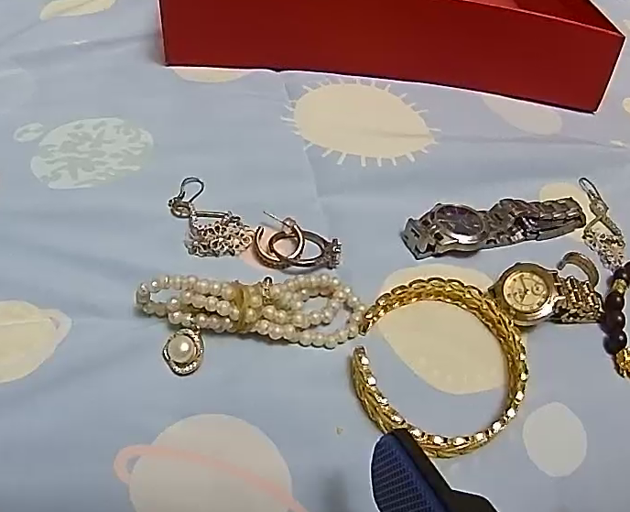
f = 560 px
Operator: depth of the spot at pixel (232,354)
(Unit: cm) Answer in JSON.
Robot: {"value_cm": 16.6}
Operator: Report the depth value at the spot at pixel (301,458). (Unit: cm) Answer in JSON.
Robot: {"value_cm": 14.6}
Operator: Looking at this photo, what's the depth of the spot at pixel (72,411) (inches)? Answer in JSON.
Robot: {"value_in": 5.7}
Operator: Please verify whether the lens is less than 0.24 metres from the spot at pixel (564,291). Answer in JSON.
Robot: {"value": true}
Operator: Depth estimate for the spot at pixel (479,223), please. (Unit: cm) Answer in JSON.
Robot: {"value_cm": 20.9}
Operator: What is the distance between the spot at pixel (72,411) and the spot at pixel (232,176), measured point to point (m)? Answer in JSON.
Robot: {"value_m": 0.110}
